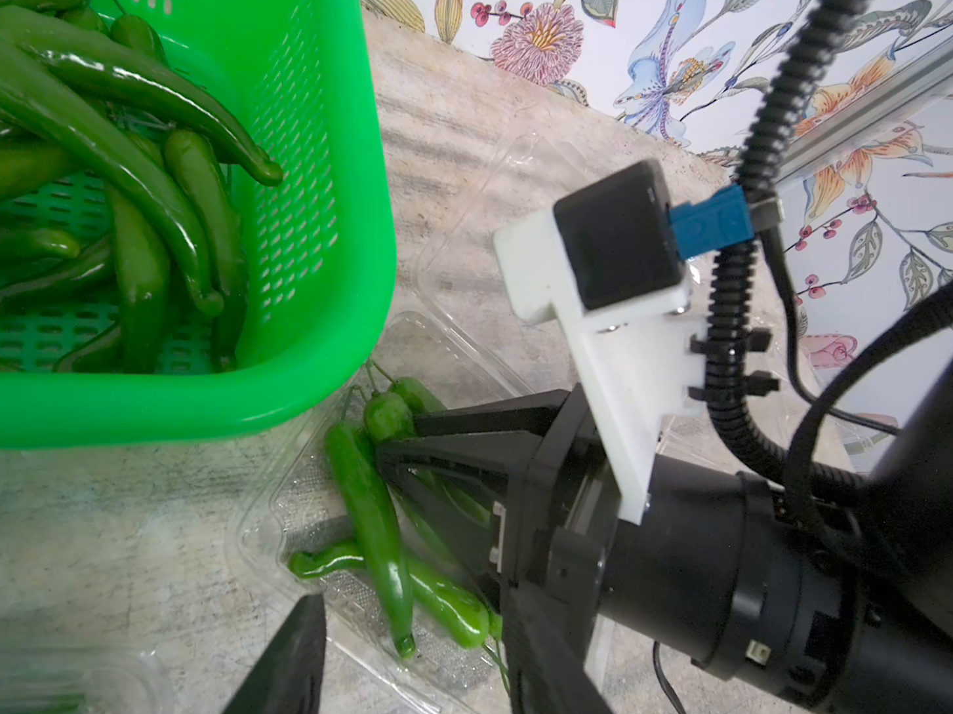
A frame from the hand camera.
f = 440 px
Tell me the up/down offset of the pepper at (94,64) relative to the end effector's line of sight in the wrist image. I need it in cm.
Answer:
up 10.8 cm
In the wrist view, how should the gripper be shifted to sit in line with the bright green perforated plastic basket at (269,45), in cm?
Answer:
left 7.7 cm, up 12.5 cm
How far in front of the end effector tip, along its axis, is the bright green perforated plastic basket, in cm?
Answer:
approx. 21.1 cm
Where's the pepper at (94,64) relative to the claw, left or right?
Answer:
left
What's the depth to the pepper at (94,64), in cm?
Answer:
approx. 15.5 cm
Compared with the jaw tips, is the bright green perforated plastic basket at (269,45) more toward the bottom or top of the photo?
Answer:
top
